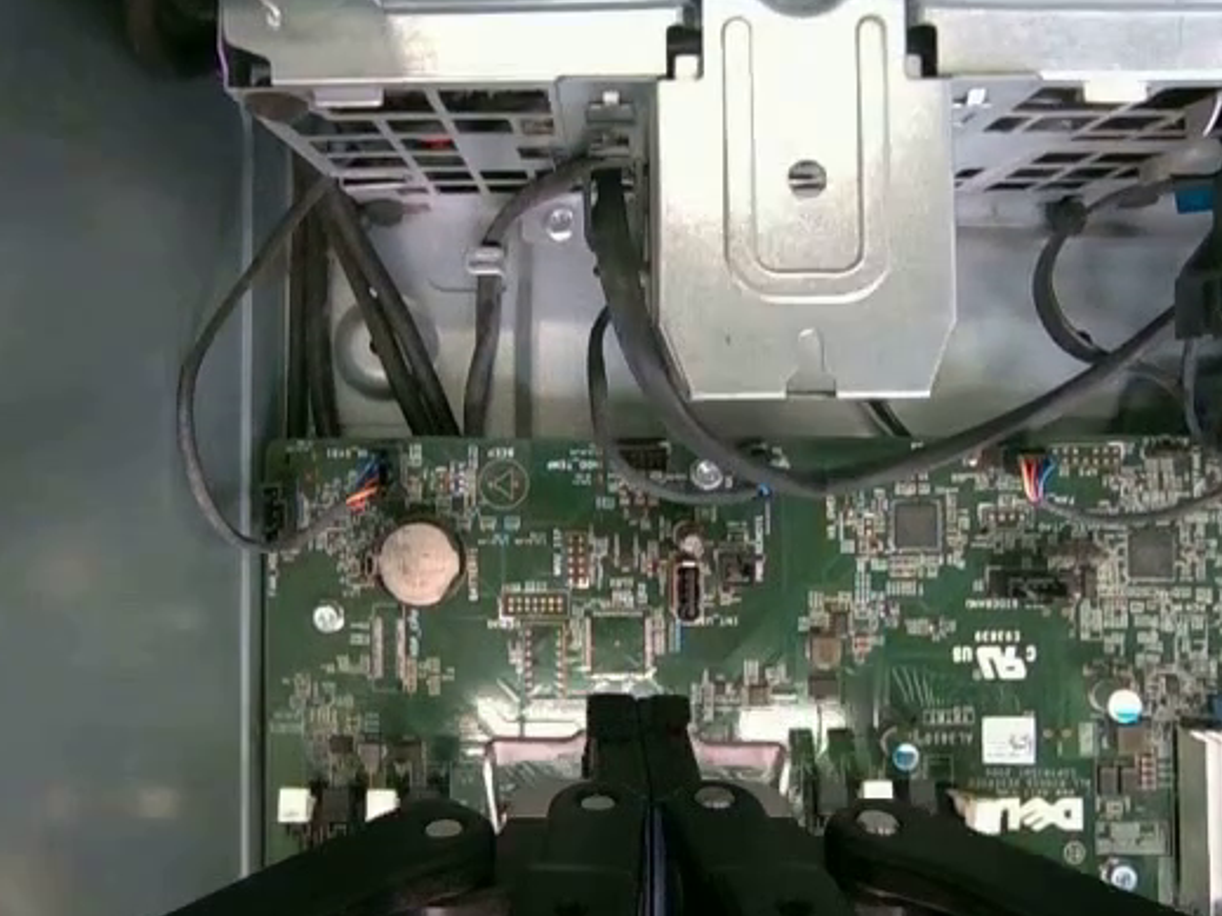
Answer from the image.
Keeping the camera still, which direction would the coin battery have to move to be centred left-to-right in the image? Select left or right.
1: right
2: left
Answer: 1
select one, left or right: which side of the coin battery is the motherboard seen at 898,575 on in the picture?
1: right
2: left
Answer: 1
Looking at the gripper camera image, is the coin battery wider than 0.008 m?
1: Yes
2: No
Answer: 1
